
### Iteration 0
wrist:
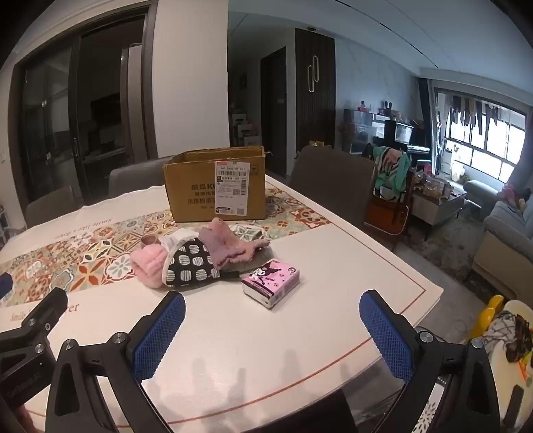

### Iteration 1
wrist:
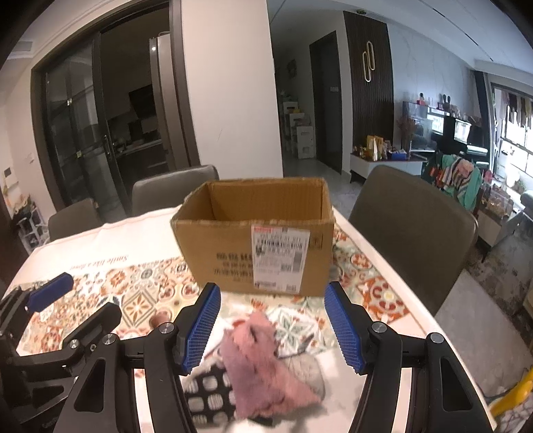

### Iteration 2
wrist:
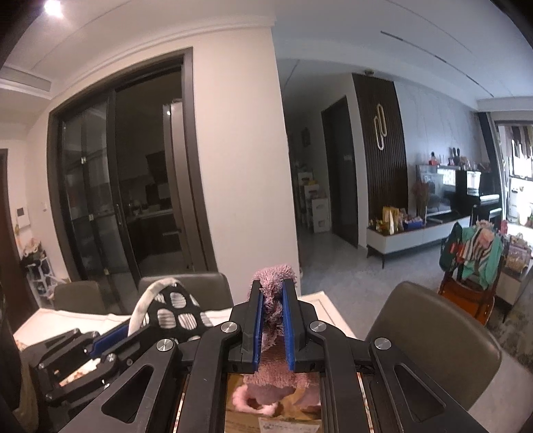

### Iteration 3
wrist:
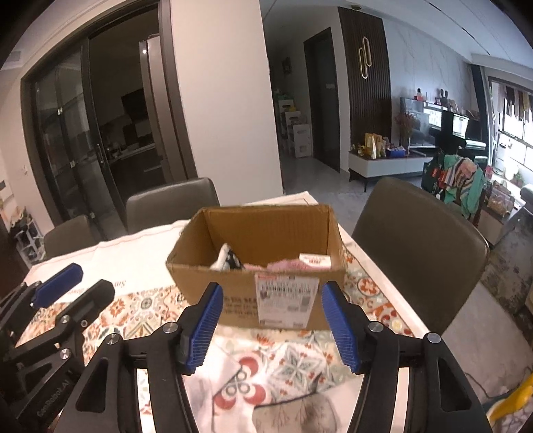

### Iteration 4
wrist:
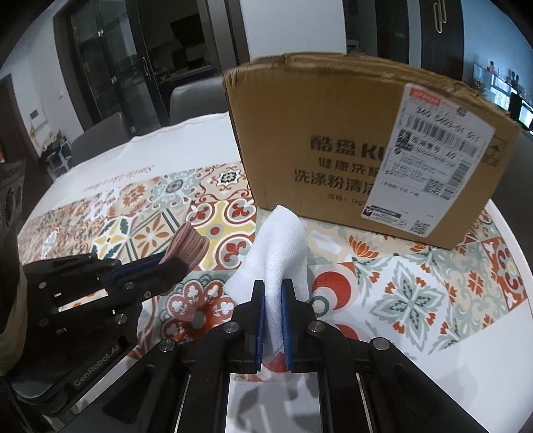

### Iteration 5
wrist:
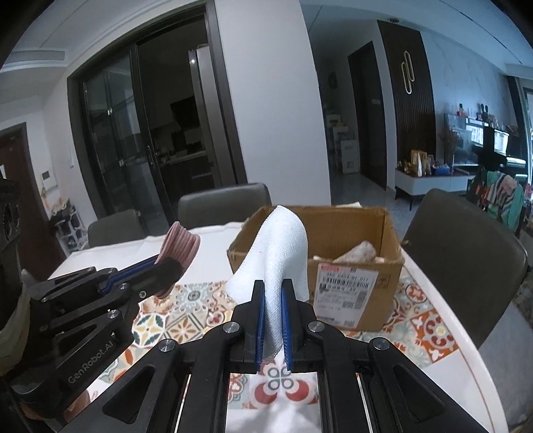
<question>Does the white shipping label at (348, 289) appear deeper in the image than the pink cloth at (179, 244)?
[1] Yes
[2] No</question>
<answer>1</answer>
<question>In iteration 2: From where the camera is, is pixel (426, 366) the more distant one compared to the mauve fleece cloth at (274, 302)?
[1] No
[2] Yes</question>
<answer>2</answer>
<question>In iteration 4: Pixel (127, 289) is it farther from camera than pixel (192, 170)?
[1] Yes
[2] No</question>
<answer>2</answer>
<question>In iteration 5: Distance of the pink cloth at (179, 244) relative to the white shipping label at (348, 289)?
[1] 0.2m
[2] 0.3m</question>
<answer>1</answer>
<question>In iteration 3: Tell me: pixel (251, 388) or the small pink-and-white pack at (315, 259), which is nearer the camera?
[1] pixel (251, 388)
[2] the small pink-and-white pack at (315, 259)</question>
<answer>1</answer>
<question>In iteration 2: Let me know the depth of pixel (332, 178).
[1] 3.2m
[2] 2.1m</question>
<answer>1</answer>
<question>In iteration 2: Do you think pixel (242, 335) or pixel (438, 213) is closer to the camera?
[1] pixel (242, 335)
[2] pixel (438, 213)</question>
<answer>1</answer>
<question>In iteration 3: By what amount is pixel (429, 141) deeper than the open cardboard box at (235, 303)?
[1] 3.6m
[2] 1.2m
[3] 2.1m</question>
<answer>3</answer>
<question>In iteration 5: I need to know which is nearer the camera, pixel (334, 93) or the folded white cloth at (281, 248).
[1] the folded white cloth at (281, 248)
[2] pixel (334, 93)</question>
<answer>1</answer>
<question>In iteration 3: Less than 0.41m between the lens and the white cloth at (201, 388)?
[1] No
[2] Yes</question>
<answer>2</answer>
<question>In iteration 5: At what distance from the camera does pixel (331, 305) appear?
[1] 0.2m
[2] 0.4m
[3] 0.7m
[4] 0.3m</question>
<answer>4</answer>
